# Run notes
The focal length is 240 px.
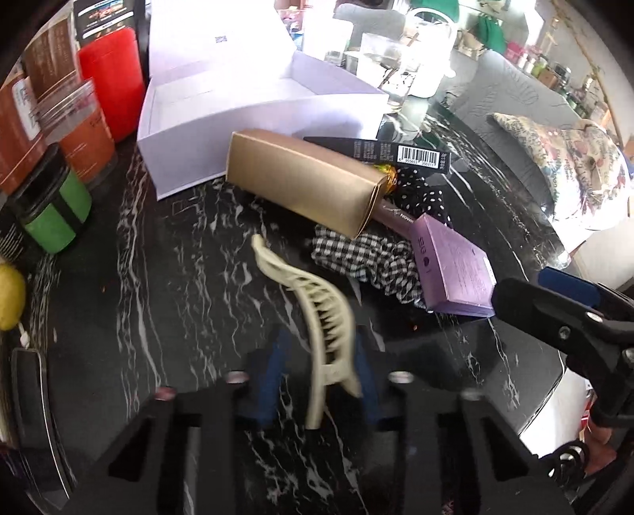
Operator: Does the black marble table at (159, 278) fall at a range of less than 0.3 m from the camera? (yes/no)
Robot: yes
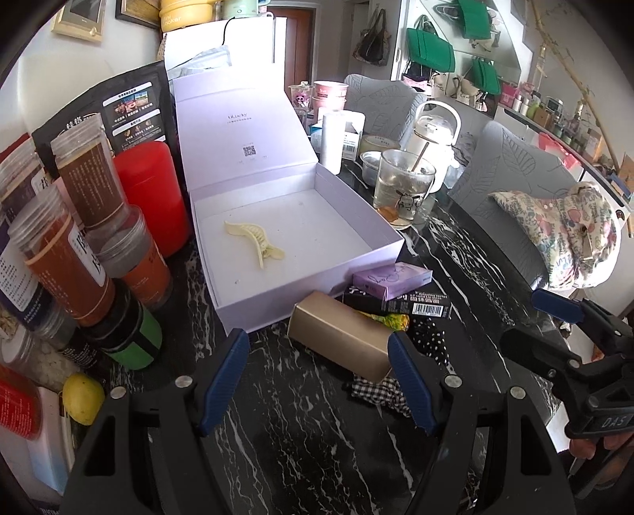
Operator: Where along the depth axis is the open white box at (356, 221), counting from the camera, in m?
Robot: 0.350
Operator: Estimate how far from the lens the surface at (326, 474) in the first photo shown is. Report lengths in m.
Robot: 0.093
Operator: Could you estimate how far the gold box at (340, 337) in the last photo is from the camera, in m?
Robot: 0.199
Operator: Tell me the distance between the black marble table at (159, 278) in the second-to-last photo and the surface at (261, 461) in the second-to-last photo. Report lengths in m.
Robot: 0.125
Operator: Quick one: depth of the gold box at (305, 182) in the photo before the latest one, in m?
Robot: 0.131
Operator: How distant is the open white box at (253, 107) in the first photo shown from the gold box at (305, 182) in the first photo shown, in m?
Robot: 0.079
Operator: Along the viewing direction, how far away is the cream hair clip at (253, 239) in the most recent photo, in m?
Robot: 0.310
